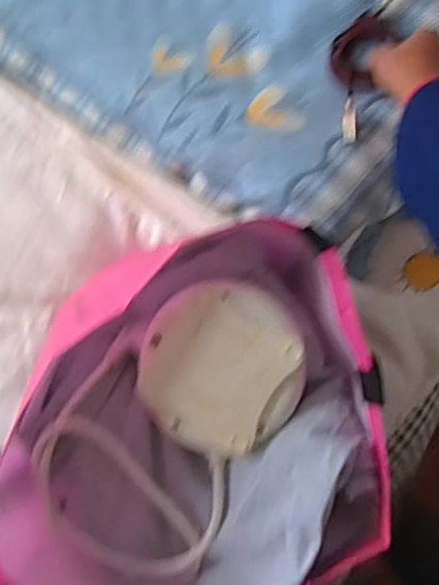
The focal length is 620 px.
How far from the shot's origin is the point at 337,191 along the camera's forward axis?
1.825ft

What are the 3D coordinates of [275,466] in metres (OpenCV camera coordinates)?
(0.037, 0.115, 0.438)

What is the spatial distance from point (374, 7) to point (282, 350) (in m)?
0.364

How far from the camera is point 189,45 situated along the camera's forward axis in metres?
0.603

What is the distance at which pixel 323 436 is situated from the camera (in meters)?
0.437

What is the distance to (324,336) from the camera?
48.4 cm

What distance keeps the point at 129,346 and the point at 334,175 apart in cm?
23.9

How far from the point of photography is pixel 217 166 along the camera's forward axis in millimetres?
585

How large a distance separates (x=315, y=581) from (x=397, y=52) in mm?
418

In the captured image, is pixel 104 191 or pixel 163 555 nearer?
pixel 163 555

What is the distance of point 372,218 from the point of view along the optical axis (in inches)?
23.11

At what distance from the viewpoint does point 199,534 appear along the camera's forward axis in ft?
1.541

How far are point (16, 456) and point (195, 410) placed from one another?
0.437ft

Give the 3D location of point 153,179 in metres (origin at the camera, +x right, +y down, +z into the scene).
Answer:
(-0.065, -0.114, 0.614)

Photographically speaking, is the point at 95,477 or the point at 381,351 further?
the point at 381,351

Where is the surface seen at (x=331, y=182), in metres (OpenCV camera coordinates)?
(0.102, -0.101, 0.558)

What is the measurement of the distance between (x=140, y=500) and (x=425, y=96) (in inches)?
14.51

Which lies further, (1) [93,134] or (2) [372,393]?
(1) [93,134]

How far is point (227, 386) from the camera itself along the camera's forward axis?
17.47 inches

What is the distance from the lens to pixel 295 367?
440 mm

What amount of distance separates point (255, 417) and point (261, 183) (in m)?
0.228
